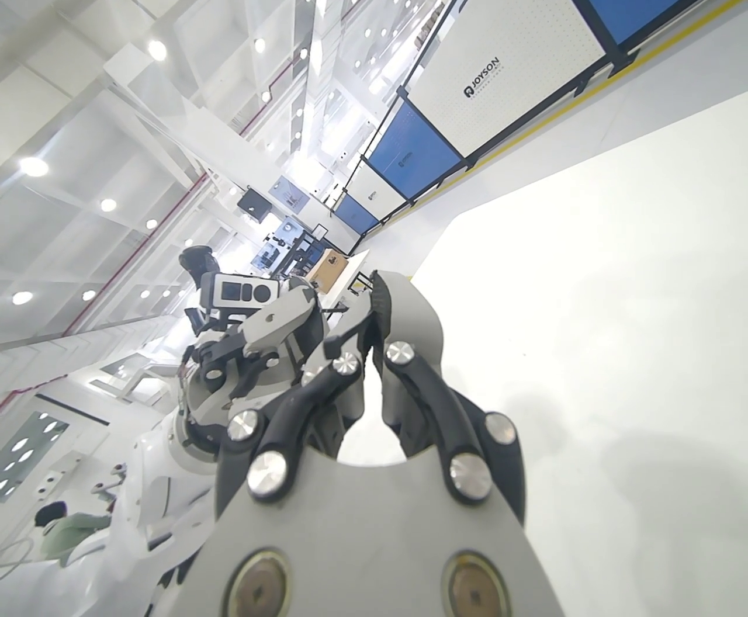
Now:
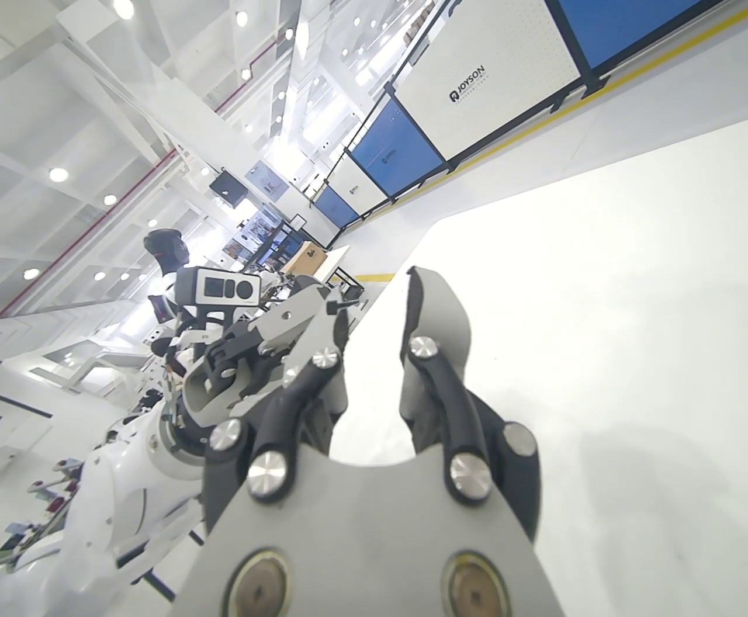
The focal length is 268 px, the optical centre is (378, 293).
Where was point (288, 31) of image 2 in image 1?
[303, 51]
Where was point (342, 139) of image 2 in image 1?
[358, 148]
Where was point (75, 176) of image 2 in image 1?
[122, 205]
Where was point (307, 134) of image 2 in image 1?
[325, 147]
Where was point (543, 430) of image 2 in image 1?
[572, 431]
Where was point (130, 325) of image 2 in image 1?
[172, 338]
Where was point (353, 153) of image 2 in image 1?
[369, 160]
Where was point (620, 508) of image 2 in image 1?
[664, 518]
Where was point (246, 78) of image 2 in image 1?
[266, 99]
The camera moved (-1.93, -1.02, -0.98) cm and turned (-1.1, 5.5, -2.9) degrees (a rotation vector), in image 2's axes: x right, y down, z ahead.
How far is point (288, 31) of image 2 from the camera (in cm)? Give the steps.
Same point in image 1: (303, 51)
Lens distortion: small
Corrected for the turn = (303, 51) rotated by (1.1, -5.5, 2.9) degrees = (286, 30)
Shift in x = 286 − 288 = -2 px, too small to triangulate
Estimated depth ≈ 446.3 cm
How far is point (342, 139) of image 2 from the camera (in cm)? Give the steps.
Same point in image 1: (358, 148)
Lens distortion: small
Corrected for the turn = (358, 148) rotated by (1.1, -5.5, 2.9) degrees = (339, 138)
Shift in x = 339 − 342 = -3 px, too small to triangulate
Estimated depth ≈ 528.0 cm
